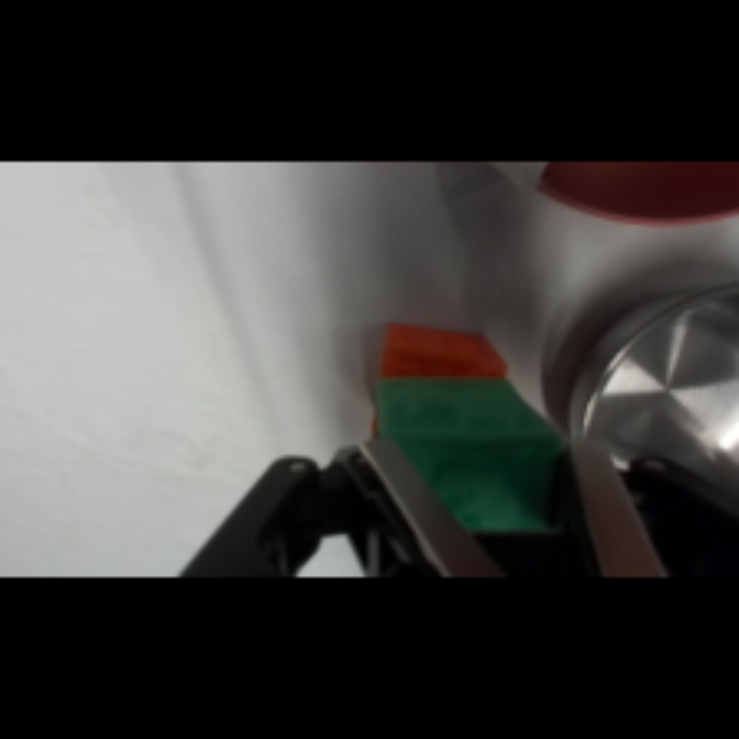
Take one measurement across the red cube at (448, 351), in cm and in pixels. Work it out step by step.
True size ≈ 5.6 cm
Edges: (384, 351), (496, 351)
Size in the image = 496 − 384 = 112 px
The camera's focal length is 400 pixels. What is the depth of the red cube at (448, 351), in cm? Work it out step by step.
Depth = focal length × true size / size in the image = 400 × 5.6 / 112 = 20.0 cm
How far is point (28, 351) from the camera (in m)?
0.24
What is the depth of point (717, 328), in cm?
20.9
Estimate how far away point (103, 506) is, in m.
0.27
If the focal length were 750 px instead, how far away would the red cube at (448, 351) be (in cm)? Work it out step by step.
Depth = focal length × true size / size in the image = 750 × 5.6 / 112 = 37.5 cm
